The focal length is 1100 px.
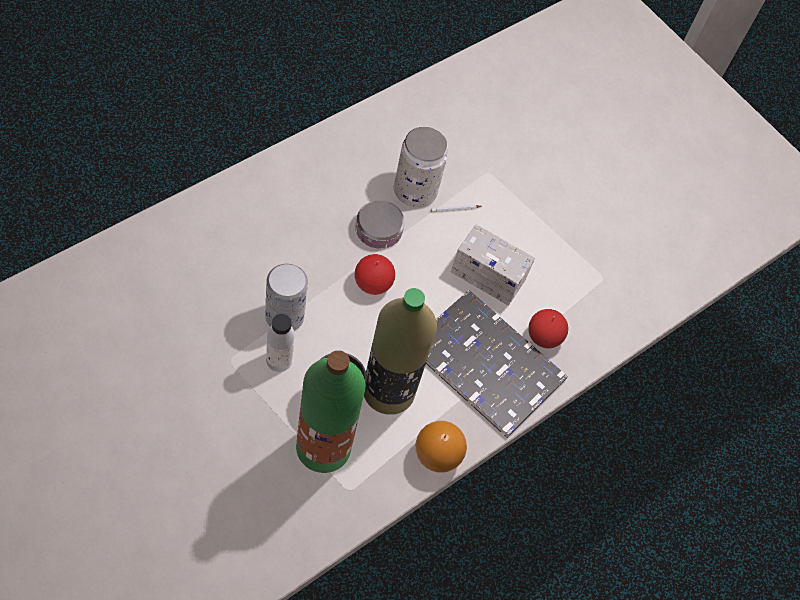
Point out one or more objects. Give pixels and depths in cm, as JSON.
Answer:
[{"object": "bottle", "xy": [280, 343], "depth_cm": 172.1}, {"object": "can", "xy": [379, 224], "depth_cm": 193.0}]

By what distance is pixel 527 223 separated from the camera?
79.29 inches

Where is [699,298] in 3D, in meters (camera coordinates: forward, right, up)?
(1.980, 0.539, 0.003)

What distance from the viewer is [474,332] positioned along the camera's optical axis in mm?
1872

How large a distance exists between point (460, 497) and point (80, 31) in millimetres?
1694

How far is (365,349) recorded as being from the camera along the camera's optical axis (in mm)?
1846

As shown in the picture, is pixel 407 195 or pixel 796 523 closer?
pixel 407 195

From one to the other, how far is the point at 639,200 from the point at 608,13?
474 millimetres

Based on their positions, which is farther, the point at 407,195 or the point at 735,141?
the point at 735,141

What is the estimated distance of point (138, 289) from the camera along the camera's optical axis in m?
1.85

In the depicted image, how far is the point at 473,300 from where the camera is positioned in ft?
6.24

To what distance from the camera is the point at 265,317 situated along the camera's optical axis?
1844 millimetres

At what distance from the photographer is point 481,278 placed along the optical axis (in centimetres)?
190.3

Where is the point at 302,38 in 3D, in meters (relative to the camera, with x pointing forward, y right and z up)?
(3.197, -0.283, 0.760)

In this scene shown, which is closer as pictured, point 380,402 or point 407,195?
point 380,402

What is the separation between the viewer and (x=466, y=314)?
6.194 feet

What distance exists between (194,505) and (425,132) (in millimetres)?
739

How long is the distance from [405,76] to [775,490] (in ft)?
4.96
